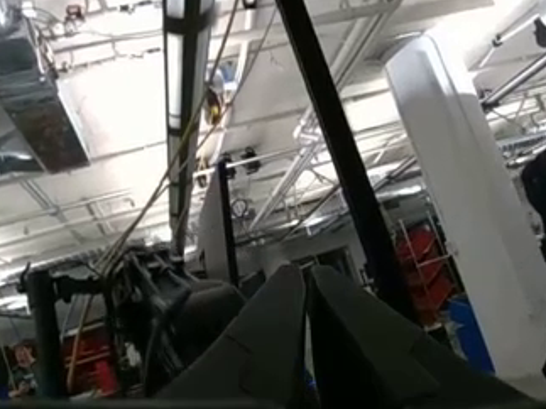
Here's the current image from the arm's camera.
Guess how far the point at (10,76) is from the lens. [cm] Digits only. 239.3
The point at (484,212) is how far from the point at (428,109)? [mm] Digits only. 726
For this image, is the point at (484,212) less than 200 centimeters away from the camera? no
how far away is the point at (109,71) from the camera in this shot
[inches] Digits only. 118.2
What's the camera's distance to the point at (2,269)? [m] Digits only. 4.767
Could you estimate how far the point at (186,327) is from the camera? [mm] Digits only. 333
